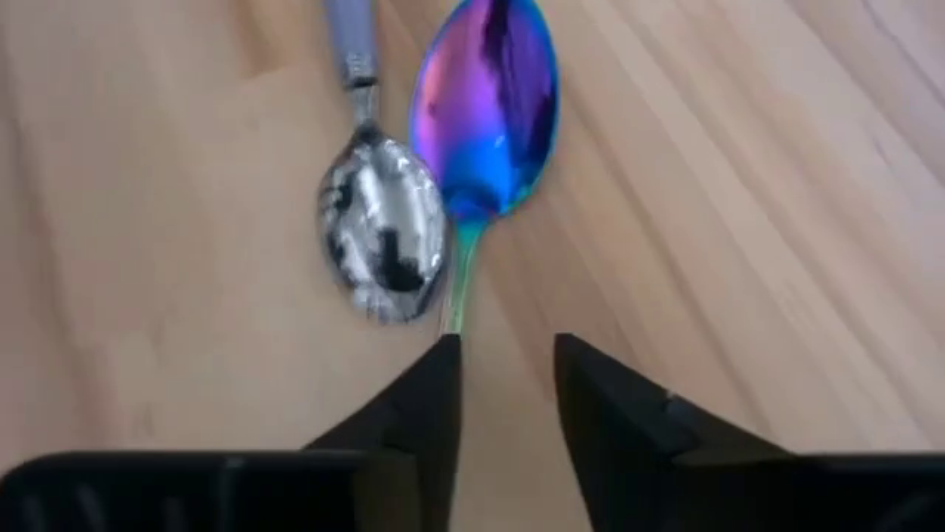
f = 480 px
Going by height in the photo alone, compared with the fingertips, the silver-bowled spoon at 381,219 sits higher.
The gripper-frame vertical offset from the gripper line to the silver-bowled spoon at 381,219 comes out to 23 mm up.
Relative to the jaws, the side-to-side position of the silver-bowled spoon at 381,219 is 35 mm left.
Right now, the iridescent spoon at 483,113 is 68 mm from the gripper tips.
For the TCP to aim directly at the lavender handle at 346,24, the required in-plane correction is 50 mm left and 76 mm up.
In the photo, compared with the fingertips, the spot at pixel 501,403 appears lower.
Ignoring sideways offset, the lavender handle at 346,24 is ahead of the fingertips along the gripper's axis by 74 mm.
